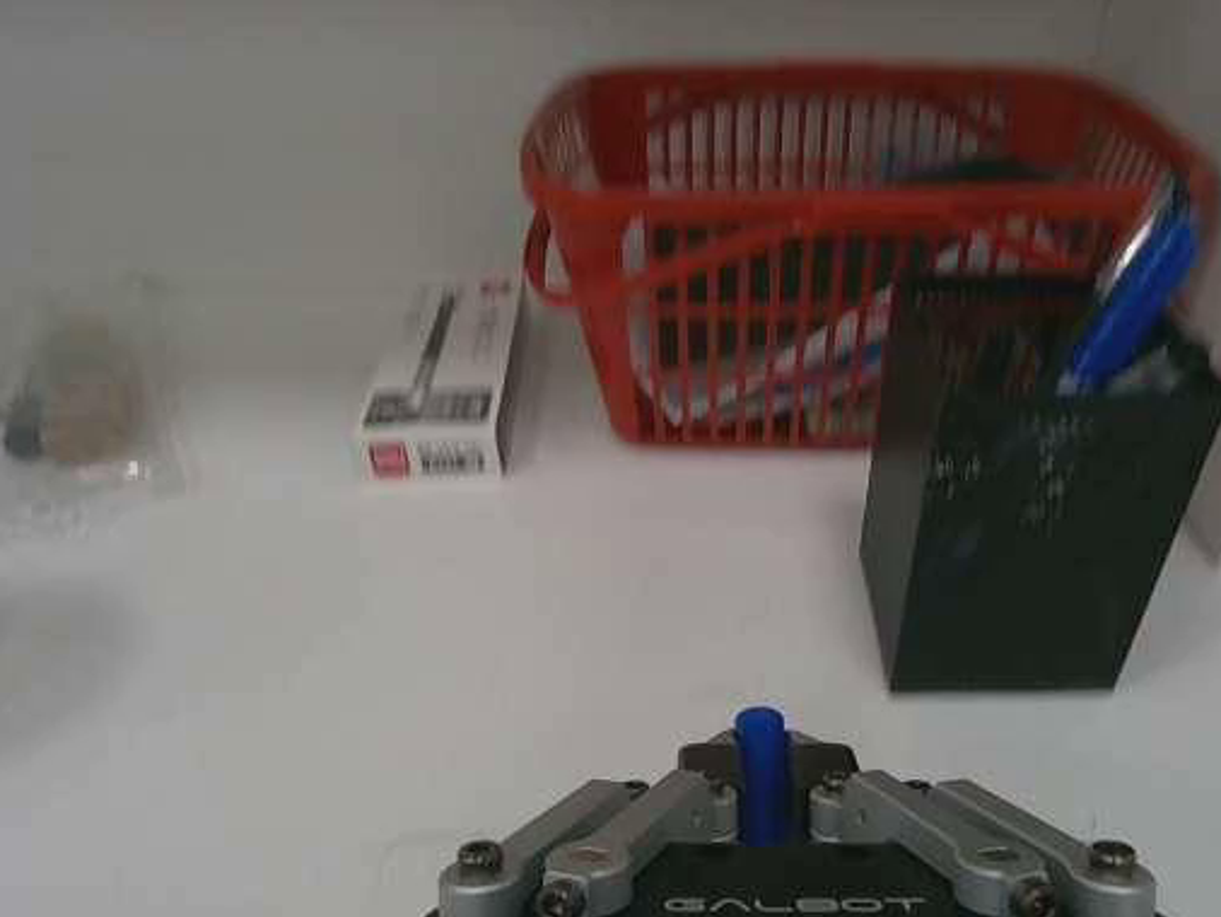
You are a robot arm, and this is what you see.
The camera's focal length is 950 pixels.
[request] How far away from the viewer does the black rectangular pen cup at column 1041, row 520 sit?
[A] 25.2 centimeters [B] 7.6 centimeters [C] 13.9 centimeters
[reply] A
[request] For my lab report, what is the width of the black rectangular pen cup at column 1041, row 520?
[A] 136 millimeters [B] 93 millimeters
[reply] B
